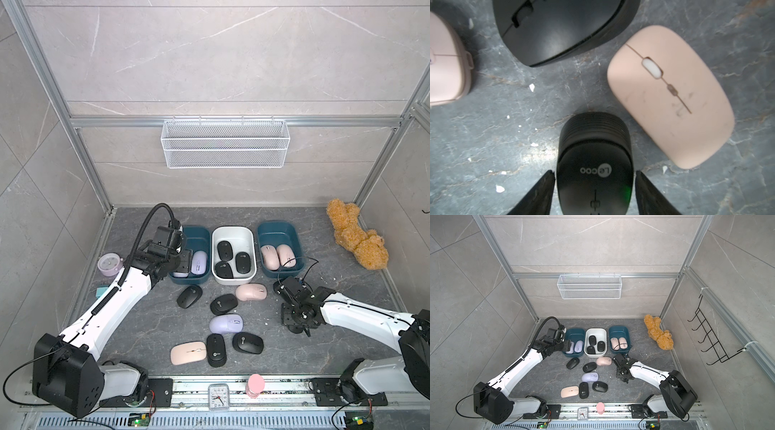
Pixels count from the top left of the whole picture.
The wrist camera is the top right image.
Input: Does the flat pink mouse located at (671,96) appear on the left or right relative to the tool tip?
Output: In this image, the flat pink mouse located at (671,96) sits on the gripper's right.
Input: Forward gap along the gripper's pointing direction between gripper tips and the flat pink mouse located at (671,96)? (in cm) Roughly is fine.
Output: The forward distance from the fingertips along the gripper's pointing direction to the flat pink mouse located at (671,96) is 1 centimetre.
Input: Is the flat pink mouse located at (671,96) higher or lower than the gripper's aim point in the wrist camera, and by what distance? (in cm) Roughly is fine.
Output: In the tool frame, the up-or-down offset from the tool line to the flat pink mouse located at (671,96) is 6 centimetres up.
